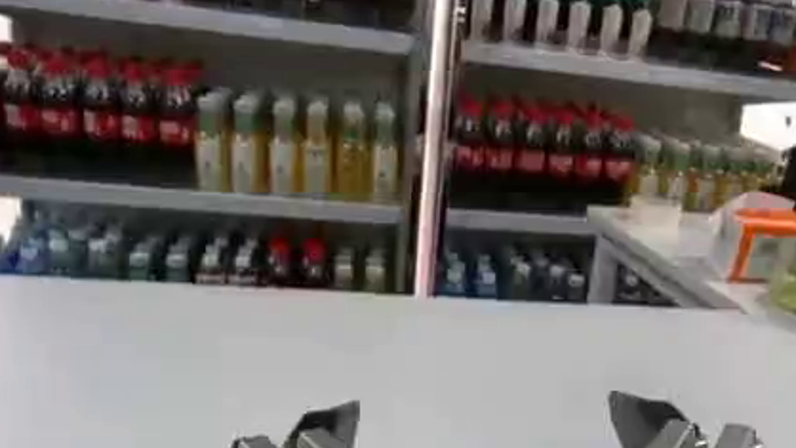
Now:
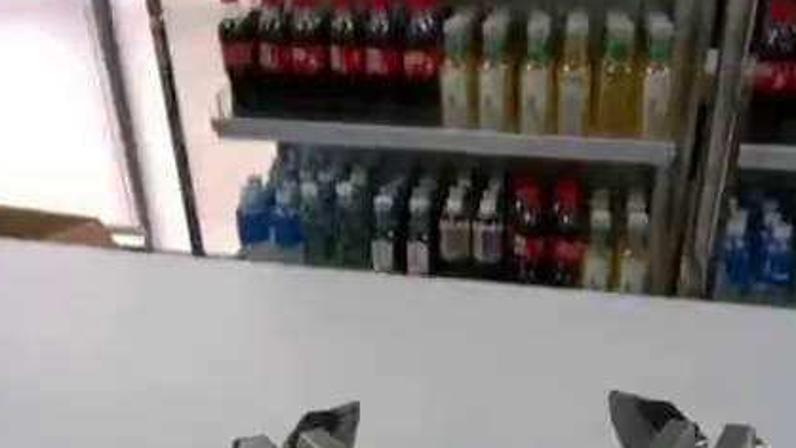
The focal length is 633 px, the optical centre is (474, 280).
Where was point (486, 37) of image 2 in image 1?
[238, 113]
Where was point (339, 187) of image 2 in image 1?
[93, 244]
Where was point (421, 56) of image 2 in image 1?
[177, 126]
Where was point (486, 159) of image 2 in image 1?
[240, 219]
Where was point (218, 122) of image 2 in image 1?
out of view
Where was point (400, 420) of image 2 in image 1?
[136, 357]
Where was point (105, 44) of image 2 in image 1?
out of view
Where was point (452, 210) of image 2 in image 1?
[208, 264]
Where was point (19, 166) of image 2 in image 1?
out of view
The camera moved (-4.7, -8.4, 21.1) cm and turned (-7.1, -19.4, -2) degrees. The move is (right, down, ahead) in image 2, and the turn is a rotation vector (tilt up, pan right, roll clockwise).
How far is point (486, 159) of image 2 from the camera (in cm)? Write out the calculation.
In image 1: (240, 219)
Lens distortion: small
Without the rotation = (240, 219) rotated by (7.1, 19.4, 2) degrees = (466, 140)
Shift in x = 466 - 486 = -20 px
Pixels from centre = 466 - 474 = -8 px
Depth = (focal length * move right - pixels from centre * move ahead) / shift = (633 * (-4.7) - (-8) * 21.1) / (-20) = (-2975.1 - (-168.8)) / (-20) = -2806.3 / (-20) = 140.3 cm
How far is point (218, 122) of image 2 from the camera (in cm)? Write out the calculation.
In image 1: out of view, so can't triangulate
Depth: about 123.9 cm
